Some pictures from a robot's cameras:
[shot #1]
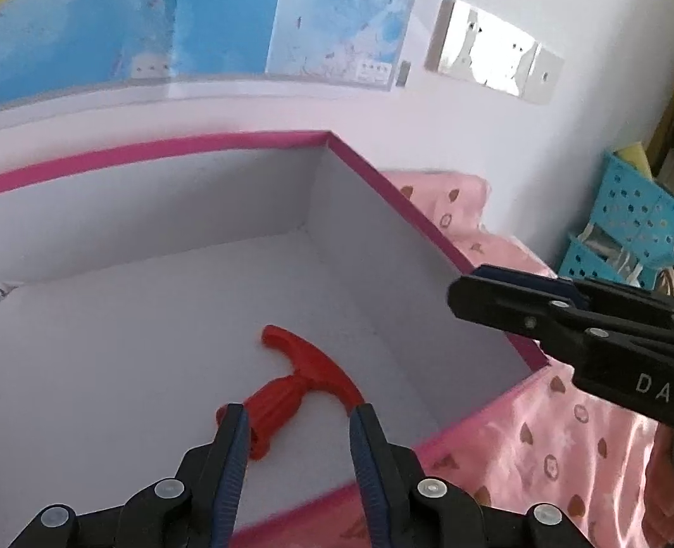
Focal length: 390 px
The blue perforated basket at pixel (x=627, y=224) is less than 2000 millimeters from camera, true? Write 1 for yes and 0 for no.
1
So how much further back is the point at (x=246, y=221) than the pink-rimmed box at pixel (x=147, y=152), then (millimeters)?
90 millimeters
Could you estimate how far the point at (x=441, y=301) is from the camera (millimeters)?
238 millimeters
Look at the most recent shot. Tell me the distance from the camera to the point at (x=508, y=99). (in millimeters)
438 millimeters
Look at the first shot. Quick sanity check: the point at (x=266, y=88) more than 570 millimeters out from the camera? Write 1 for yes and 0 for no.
0
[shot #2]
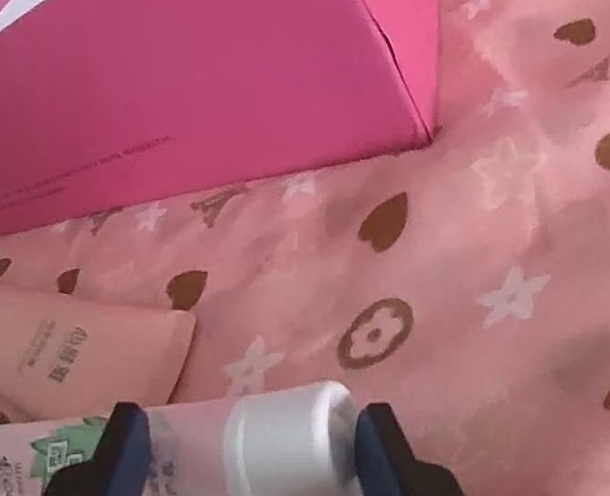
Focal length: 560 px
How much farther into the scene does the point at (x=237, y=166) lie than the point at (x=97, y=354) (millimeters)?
41 millimeters
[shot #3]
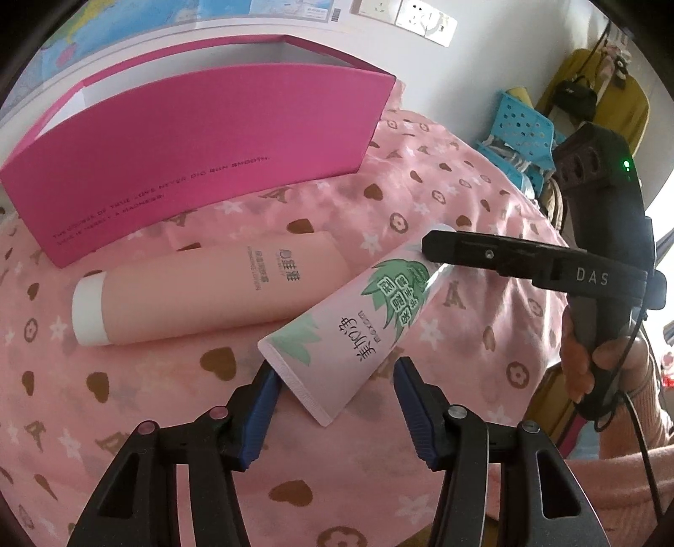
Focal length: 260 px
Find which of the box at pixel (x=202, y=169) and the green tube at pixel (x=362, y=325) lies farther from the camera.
The box
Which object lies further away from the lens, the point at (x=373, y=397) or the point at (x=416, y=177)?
The point at (x=416, y=177)
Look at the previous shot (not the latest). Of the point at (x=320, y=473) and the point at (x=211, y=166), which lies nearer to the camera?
The point at (x=320, y=473)
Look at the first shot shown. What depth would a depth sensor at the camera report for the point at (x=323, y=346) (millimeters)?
276 millimeters
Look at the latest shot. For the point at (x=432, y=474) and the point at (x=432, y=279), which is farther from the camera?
The point at (x=432, y=279)
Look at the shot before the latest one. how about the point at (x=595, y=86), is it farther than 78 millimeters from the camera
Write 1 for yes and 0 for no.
1
